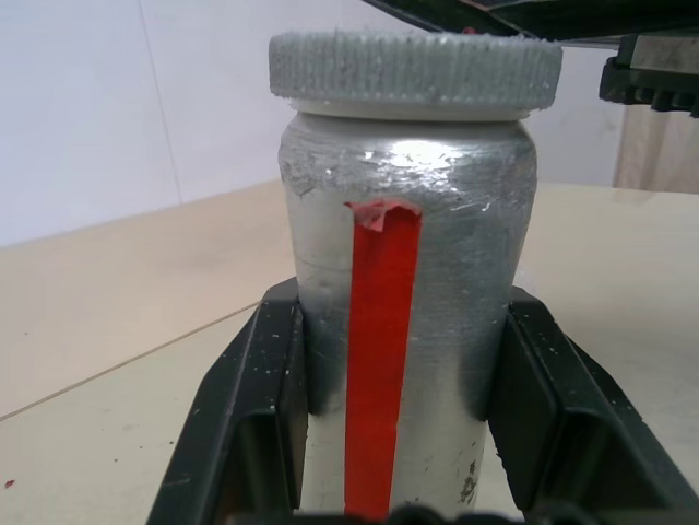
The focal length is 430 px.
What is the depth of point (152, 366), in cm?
26.5
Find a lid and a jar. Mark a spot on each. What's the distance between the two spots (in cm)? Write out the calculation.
Lid: pixel (415, 69), depth ≈ 5.6 cm
Jar: pixel (405, 317), depth ≈ 6.4 cm
Offset in the image plane ≈ 3.4 cm
Depth offset = 6.4 − 5.6 = 0.8 cm
Straight-line distance = √(offset in the image plane² + depth offset²) = √(3.4² + 0.8²) = 3.5 cm
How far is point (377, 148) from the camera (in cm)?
6.1
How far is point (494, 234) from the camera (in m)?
0.063
